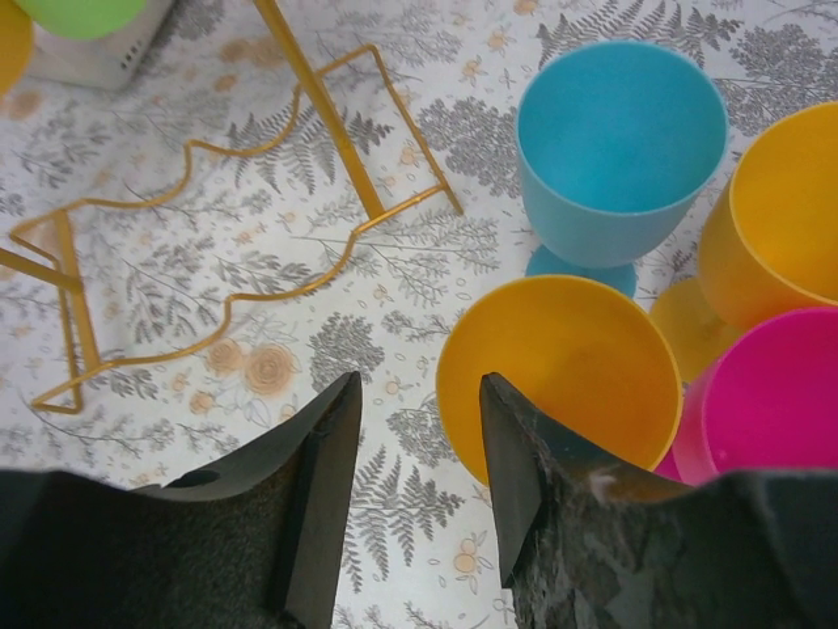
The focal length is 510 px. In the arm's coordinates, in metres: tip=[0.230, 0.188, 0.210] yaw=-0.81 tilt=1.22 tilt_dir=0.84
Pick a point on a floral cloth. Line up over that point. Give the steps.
Floral cloth: at (263, 223)
Where the gripper would land: (452, 413)
Offset right in the image ~ -0.180 m
Offset up in the image ~ 0.188 m
Image right, in the arm's axes = (cos(yaw), sin(yaw)) = (cos(-0.81), sin(-0.81)) = (0.689, -0.724)
Image up, in the arm's axes = (-sin(yaw), cos(yaw)) = (0.724, 0.689)
Move = offset right * image right + offset up * image up = -0.180 * (0.689, -0.724) + 0.188 * (0.724, 0.689) = (0.012, 0.260) m
New position = tip + move = (0.230, 0.188) + (0.012, 0.260) = (0.242, 0.448) m
Distance to move = sqrt(0.012**2 + 0.260**2) = 0.260 m
Lined up to begin with (within 0.02 m)? 0.260 >= 0.02, so no
